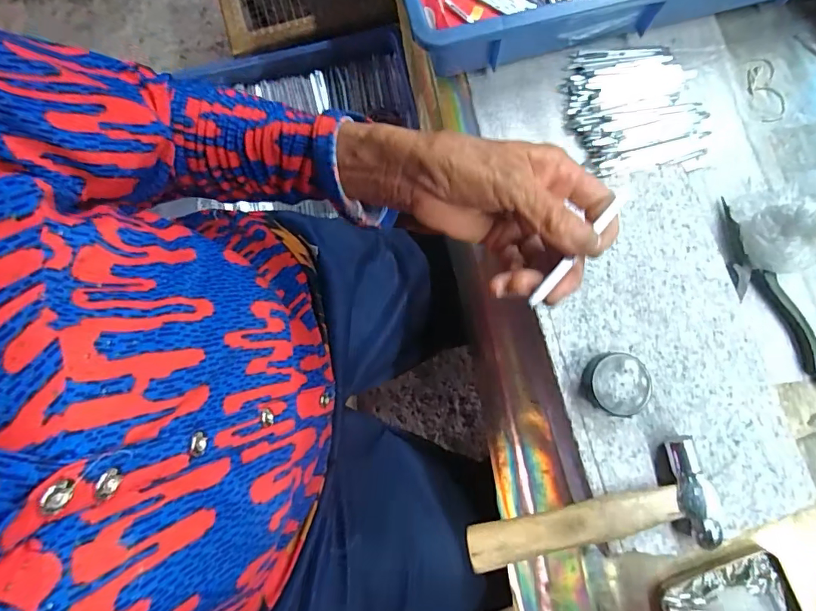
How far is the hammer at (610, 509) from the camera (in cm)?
27.8
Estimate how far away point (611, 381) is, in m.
0.29
